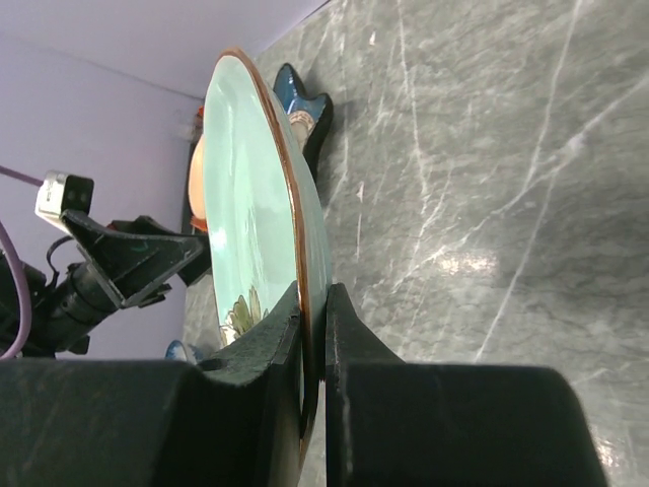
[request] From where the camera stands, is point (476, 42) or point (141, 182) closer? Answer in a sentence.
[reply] That's point (476, 42).
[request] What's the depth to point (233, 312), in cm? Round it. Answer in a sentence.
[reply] That's 26 cm.
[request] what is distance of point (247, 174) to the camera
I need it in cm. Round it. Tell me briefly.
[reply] Maybe 21 cm.
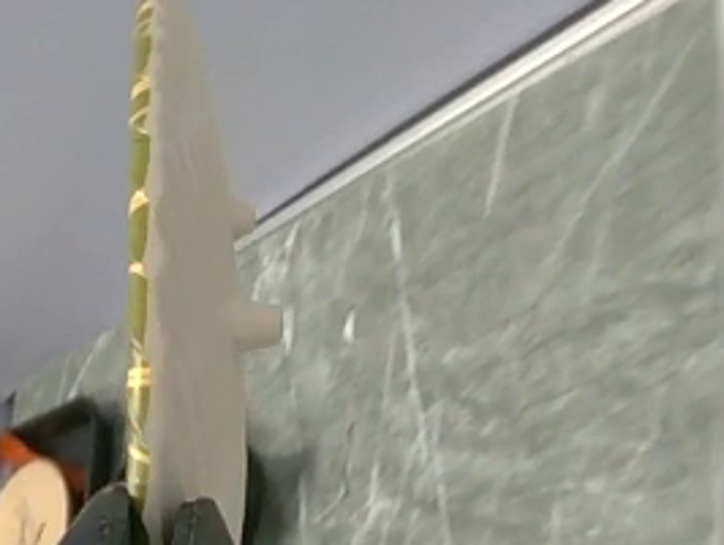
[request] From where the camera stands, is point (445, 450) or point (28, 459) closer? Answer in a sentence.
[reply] That's point (445, 450).
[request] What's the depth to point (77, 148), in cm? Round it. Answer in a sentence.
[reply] That's 64 cm.
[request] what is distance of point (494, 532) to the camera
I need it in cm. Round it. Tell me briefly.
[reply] Maybe 49 cm.
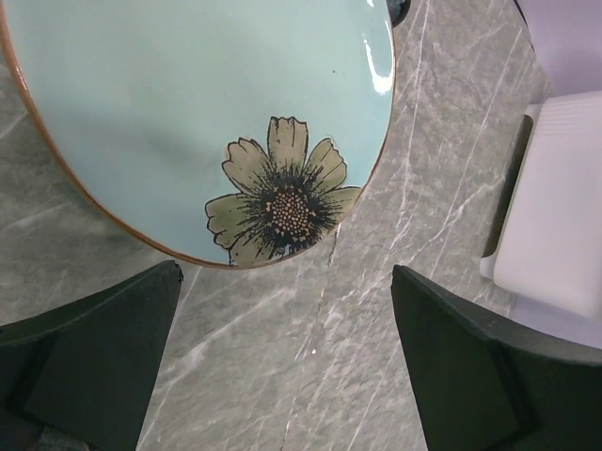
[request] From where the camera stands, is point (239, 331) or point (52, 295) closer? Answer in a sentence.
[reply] That's point (52, 295).
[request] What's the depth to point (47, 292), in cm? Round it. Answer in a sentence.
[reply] That's 18 cm.
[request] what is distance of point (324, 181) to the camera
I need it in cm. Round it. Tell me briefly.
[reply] Maybe 23 cm.
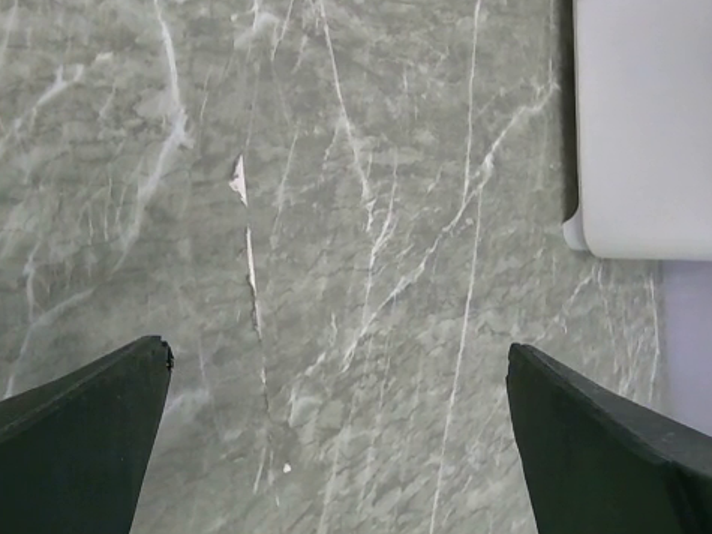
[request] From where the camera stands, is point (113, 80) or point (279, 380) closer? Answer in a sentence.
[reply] That's point (113, 80).
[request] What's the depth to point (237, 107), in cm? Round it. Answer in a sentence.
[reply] That's 32 cm.
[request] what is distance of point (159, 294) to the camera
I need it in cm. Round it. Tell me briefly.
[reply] Maybe 28 cm.
